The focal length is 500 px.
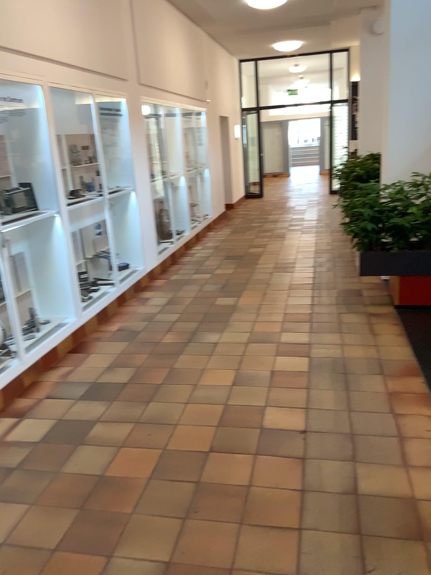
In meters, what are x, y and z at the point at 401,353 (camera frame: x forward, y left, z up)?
(3.74, -1.39, -0.49)

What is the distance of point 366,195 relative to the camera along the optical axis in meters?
4.64

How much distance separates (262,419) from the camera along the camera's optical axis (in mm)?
2986

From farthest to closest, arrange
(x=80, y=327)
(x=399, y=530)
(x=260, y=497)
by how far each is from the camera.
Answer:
(x=80, y=327) > (x=260, y=497) > (x=399, y=530)

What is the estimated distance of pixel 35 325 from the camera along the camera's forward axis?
415 centimetres

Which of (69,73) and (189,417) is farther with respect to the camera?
(69,73)

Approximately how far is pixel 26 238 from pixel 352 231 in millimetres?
2950

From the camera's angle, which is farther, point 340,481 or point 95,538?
point 340,481

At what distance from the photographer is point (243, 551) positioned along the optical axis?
2047mm

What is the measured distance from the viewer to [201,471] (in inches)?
101

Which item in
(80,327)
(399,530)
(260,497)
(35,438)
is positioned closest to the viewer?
(399,530)

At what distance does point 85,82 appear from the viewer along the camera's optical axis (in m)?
4.45

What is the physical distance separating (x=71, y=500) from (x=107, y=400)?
95 cm

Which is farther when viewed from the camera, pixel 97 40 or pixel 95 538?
pixel 97 40

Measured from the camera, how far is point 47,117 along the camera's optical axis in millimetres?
4055

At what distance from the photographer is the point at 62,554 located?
82.7 inches

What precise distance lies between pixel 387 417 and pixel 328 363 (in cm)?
78

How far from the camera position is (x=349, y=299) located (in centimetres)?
487

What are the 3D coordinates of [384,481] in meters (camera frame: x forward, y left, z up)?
(2.39, -0.81, -0.92)

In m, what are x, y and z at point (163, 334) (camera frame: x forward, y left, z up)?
(4.43, 0.46, -0.42)

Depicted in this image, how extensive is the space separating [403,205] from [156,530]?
135 inches

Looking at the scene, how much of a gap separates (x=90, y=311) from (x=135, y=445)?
219cm

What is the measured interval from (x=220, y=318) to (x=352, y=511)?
2640 millimetres
